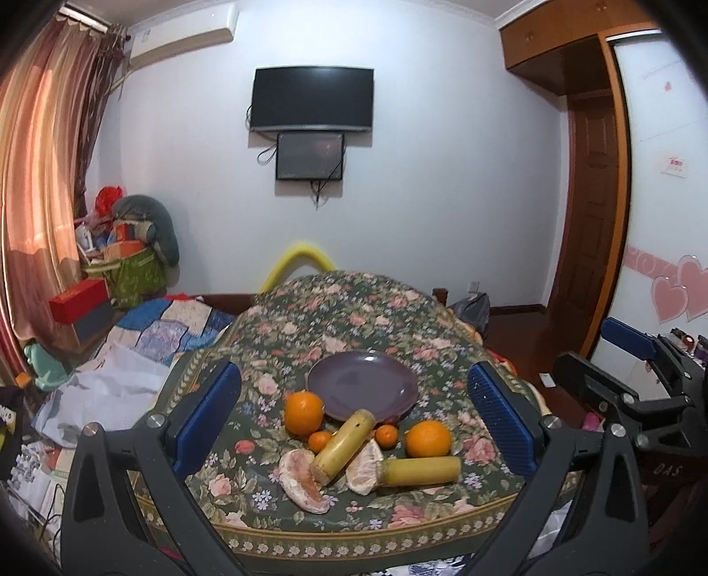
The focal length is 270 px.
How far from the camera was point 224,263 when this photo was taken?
166.1 cm

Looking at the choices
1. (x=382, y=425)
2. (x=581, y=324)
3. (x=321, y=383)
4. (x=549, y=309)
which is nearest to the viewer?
(x=382, y=425)

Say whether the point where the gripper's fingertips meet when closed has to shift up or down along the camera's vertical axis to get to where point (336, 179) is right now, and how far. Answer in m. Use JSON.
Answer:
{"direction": "up", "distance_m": 0.661}

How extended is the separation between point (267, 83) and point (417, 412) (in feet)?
5.767

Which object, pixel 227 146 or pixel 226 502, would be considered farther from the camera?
pixel 227 146

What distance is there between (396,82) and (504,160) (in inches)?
37.94

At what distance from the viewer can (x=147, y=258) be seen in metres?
1.337

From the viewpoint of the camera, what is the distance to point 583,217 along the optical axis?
1.569 meters

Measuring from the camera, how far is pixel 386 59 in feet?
4.332

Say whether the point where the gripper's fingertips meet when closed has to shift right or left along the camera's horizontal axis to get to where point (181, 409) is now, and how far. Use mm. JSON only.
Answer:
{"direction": "left", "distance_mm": 61}

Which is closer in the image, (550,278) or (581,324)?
(581,324)

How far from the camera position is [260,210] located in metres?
1.584

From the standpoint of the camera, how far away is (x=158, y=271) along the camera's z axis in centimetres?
146.2

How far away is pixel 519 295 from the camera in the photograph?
6.856 feet

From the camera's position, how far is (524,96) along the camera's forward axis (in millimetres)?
1468

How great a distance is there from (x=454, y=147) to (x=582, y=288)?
150.8 cm

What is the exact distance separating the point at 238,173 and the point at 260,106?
440 mm

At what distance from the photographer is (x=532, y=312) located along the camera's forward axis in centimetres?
211.1

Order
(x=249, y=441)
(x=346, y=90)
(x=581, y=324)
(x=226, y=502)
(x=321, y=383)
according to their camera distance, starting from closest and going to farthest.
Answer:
(x=226, y=502) → (x=249, y=441) → (x=321, y=383) → (x=346, y=90) → (x=581, y=324)

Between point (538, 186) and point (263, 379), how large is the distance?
232.5 centimetres

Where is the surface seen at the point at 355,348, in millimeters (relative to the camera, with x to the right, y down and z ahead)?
(0, 143, 606)

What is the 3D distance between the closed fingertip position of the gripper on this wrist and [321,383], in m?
0.363

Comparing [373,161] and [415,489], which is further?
[373,161]

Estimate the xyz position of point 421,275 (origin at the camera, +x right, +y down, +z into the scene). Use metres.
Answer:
(0.468, -0.074, 1.881)

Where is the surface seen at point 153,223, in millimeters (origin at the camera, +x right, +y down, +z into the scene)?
(-1266, -393, 1330)

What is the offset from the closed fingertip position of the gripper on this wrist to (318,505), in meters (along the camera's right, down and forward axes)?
(-0.040, 0.206, 0.095)

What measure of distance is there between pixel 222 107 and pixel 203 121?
15.5 cm
